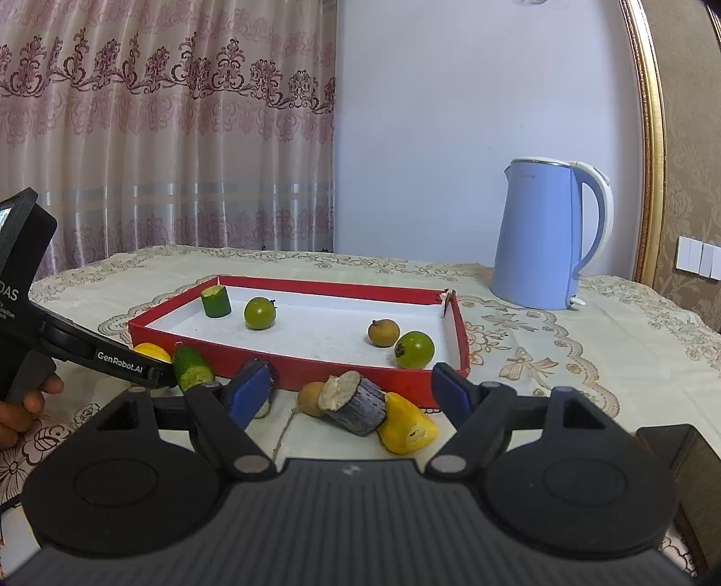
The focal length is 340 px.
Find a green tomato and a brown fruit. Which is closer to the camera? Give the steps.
Green tomato: at (414, 349), depth ~ 27.8 cm
Brown fruit: at (309, 393), depth ~ 22.6 cm
Compare the depths: 22.6 < 27.8
Closer: brown fruit
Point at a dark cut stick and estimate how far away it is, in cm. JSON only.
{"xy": [349, 397], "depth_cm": 19.8}
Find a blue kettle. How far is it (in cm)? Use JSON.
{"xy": [539, 261], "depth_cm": 44.9}
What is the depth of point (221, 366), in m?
0.263
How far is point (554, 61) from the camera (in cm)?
75.6
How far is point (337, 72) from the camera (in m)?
1.327
